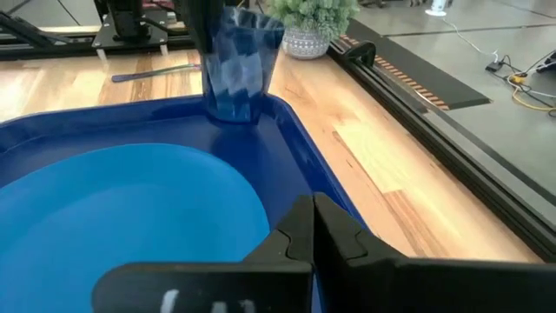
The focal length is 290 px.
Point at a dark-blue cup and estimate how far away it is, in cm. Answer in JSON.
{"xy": [246, 33], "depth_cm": 25.6}
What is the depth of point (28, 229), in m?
0.23
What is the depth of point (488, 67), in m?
2.46
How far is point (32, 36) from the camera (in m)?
0.46
